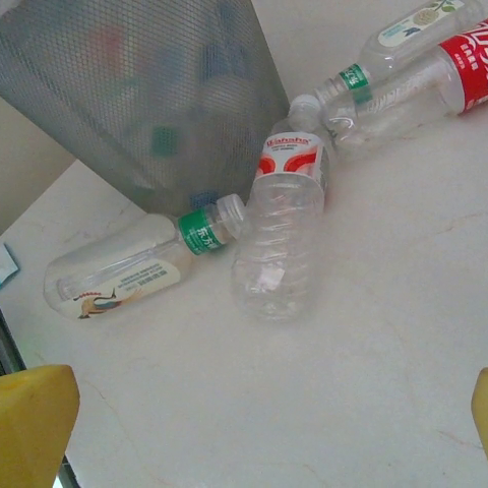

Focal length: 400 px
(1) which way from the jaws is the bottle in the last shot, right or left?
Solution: left
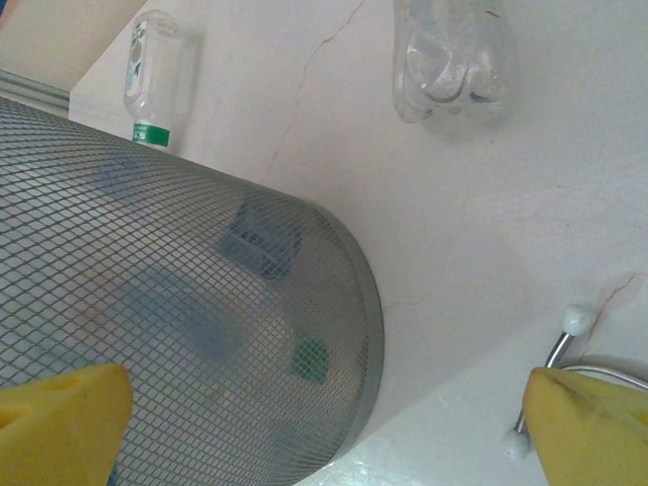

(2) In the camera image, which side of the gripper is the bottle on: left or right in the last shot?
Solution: left
